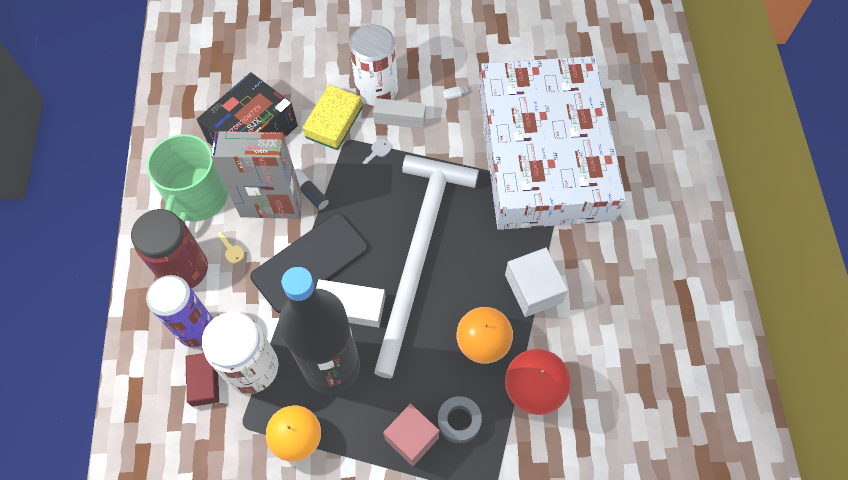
Prompt: Depth to the key at (378,150), please.
Response: About 1.193 m.

Prompt: Which one is closer to the lens, the sponge at (332,117) or the can at (178,309), in this image?
Response: The can.

Prompt: In terms of distance to the camera, which is greater: the point at (99,261) or the point at (470,333)?
Response: The point at (99,261).

